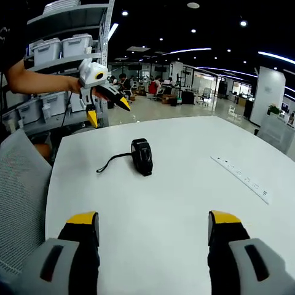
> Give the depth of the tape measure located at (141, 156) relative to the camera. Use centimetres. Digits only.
35.7
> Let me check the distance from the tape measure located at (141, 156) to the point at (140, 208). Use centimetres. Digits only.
14.1
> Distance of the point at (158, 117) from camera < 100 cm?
no
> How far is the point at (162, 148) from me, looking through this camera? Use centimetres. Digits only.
50.6
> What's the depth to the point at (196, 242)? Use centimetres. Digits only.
19.3
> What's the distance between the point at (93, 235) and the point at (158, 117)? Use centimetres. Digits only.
325.1
